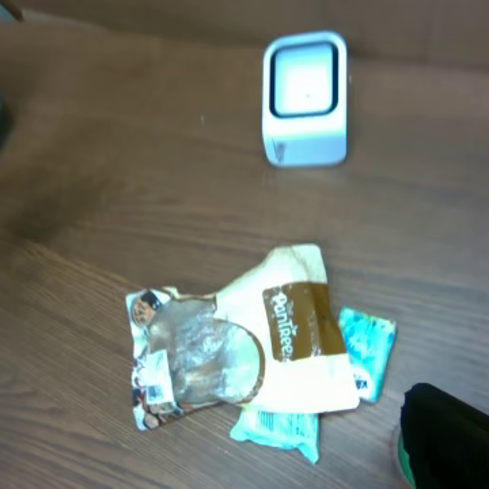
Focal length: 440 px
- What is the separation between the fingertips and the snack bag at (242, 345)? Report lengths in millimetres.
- 321 mm
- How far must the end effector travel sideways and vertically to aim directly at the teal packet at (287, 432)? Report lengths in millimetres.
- 84 mm right; 247 mm down
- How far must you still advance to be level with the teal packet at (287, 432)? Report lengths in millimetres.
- 216 mm
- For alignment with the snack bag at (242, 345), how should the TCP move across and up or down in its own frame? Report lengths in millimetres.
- 45 mm right; 184 mm down
